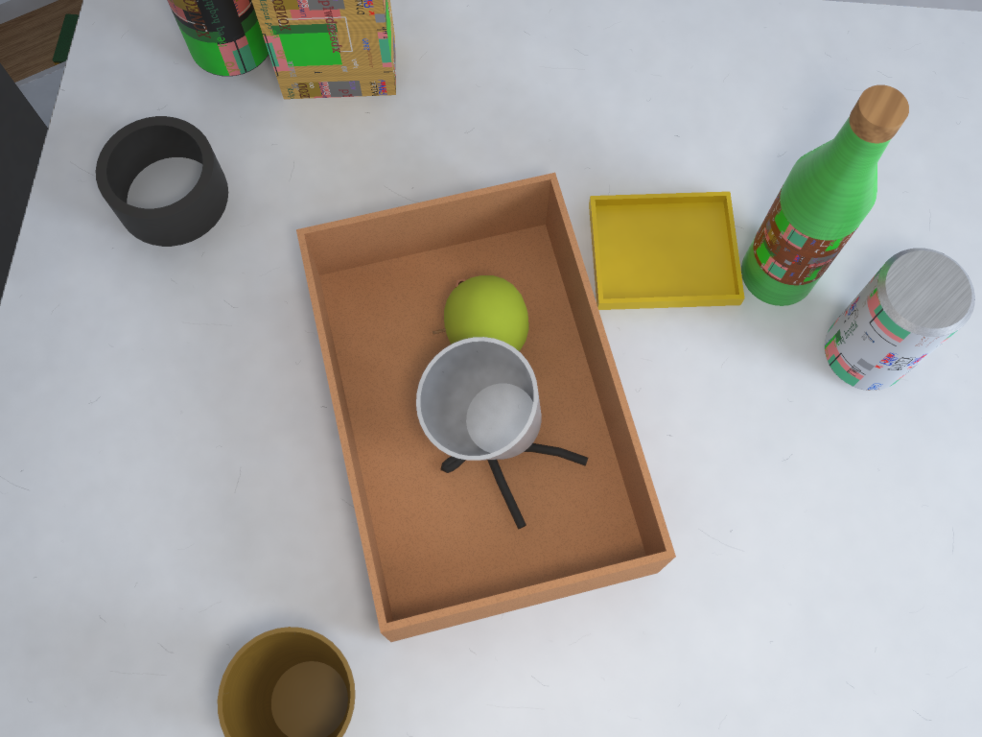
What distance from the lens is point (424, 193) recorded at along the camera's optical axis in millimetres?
837

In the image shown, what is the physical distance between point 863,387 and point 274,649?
47.6 centimetres

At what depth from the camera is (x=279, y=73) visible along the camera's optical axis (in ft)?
2.732

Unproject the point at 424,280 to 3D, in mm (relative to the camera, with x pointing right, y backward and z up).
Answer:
(-54, -806, 71)

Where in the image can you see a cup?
(479,400)

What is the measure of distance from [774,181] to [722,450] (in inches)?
9.54

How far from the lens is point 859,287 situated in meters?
0.809

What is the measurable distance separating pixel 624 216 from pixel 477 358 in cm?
20.4

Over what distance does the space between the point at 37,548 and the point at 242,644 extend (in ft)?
0.560

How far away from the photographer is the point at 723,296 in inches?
31.14

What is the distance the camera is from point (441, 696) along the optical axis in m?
0.701

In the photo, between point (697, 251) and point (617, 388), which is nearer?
point (617, 388)

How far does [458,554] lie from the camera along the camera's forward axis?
2.400 ft

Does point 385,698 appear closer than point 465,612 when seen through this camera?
No

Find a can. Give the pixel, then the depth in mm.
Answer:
(900, 319), 669 mm

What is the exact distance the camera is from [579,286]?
742 millimetres

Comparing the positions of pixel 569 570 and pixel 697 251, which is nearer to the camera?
pixel 569 570

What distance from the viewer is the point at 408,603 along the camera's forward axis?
0.719 meters

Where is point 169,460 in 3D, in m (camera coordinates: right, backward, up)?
(-0.245, -0.758, -0.070)
